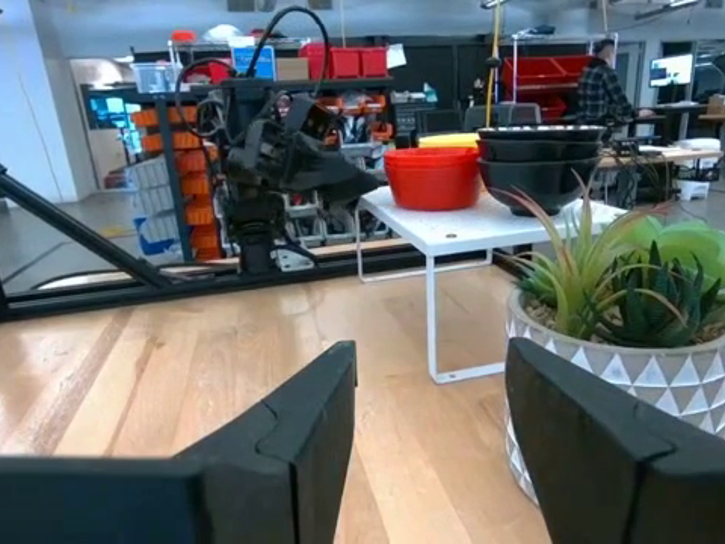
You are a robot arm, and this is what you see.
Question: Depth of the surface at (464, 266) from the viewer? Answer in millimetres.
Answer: Its depth is about 764 millimetres.

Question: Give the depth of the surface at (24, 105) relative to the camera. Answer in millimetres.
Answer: 4197 millimetres or so.

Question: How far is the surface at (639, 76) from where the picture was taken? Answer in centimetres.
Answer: Roughly 451.7 centimetres from the viewpoint.

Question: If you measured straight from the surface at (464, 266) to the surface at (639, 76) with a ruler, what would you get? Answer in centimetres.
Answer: About 484.8 centimetres.

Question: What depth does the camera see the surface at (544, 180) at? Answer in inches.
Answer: I'd say 17.0 inches.

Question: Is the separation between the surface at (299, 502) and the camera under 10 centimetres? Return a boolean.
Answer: True

